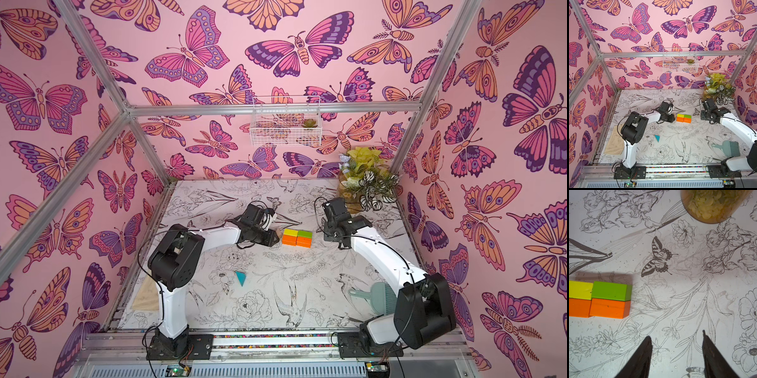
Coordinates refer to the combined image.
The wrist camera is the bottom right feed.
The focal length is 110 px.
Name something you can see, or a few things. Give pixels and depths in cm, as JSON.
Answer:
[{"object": "green brick", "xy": [610, 290], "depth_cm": 21.2}]

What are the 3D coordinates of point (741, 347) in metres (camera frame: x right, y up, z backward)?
(0.172, -0.130, -0.211)

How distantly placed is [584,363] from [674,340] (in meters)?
0.18

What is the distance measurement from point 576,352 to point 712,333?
11.04 inches

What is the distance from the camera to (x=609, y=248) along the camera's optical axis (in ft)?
0.82

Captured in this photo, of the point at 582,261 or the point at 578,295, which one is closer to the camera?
the point at 578,295

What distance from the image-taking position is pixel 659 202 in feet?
0.83

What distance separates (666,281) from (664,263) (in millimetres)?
37

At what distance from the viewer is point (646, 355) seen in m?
0.08

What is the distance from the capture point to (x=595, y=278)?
0.813 ft

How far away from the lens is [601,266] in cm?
24.9

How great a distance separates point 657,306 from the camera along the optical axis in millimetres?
232

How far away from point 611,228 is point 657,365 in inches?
11.62

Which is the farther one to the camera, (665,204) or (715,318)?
(665,204)

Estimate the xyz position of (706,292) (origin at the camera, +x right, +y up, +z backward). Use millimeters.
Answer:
(98, -18, -226)

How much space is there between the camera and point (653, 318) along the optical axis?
0.23 metres

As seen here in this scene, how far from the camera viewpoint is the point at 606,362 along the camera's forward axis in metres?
0.23
